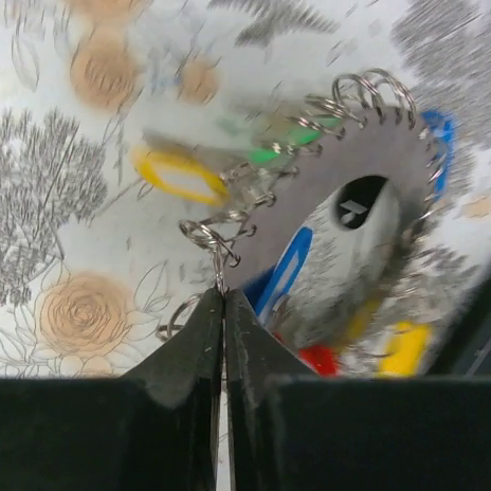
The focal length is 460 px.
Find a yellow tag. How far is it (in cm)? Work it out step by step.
Location: (167, 168)
Edges: (133, 159), (226, 190)
Apparent span = √((226 − 133)² + (190 − 159)²) = 98 px
Actual span ≈ 4.5 cm
Distance = focal length × actual span / apparent span = 460 × 4.5 / 98 = 21.1 cm
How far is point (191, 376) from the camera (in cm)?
7.9
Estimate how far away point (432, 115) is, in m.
0.235
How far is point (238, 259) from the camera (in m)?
0.151
